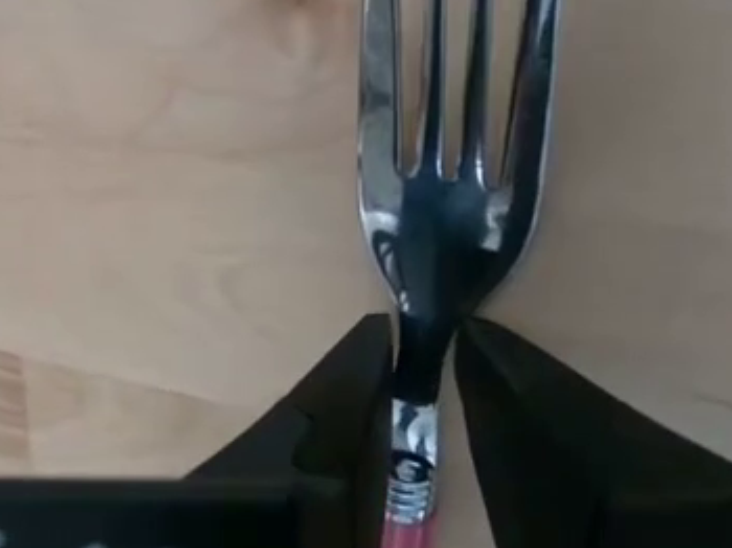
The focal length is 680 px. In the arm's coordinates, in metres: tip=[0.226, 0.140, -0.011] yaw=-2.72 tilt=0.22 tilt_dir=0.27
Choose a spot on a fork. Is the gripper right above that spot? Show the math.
Fork: at (446, 237)
Spot straight below the gripper: (425, 338)
Error right in the picture ≈ 0.002 m
Error up in the picture ≈ 0.020 m
Picture right, in the arm's axes = (cos(yaw), sin(yaw)) = (cos(-2.72), sin(-2.72)) = (-0.912, -0.409)
Picture up, in the arm's axes = (-sin(yaw), cos(yaw)) = (0.409, -0.912)
Move = error right · picture right + error up · picture up = 0.002 · (-0.912, -0.409) + 0.020 · (0.409, -0.912) = (0.006, -0.019) m
Target = tip + move = (0.226, 0.140) + (0.006, -0.019) = (0.232, 0.121) m
Distance to move = √(0.006² + (-0.019)²) = 0.01992 m
Lined up (within 0.02 m)? 0.01992 < 0.02, so yes
